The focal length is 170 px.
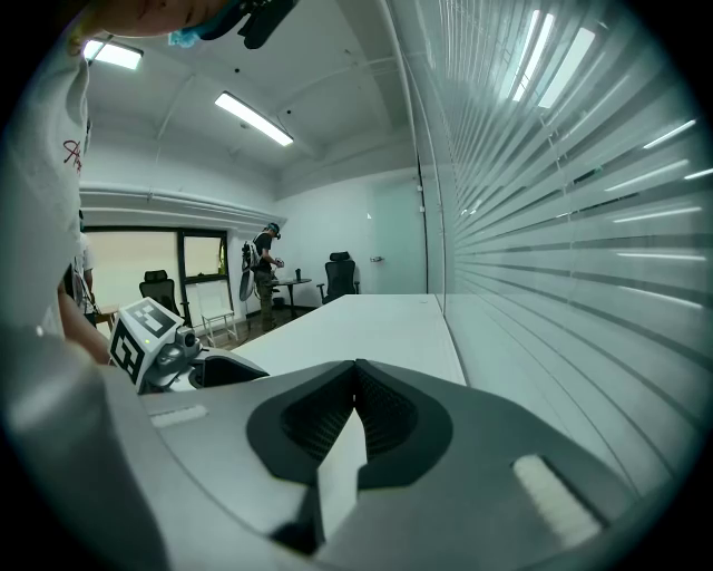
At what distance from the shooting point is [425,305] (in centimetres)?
79.0

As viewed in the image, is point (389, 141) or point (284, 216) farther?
point (284, 216)

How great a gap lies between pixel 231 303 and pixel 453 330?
3.799 m

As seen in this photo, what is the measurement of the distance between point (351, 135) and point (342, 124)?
36.3 cm

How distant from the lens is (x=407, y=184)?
246.9cm

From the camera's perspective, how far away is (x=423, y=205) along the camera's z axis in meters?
2.397

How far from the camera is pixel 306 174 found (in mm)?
3199

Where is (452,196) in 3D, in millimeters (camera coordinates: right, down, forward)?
(293, -257, 450)

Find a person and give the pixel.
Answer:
(265, 265)

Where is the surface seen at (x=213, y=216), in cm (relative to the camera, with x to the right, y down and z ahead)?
(-248.9, -110.0, 230.4)

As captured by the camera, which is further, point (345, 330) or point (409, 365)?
point (345, 330)

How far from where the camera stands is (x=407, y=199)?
8.192ft

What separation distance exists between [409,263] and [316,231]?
1866mm

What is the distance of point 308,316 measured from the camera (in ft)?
2.454

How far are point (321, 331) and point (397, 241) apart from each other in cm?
234.8

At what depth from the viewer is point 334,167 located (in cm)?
294.5

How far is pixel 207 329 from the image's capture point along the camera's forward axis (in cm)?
219.7

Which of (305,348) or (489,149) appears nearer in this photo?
(489,149)
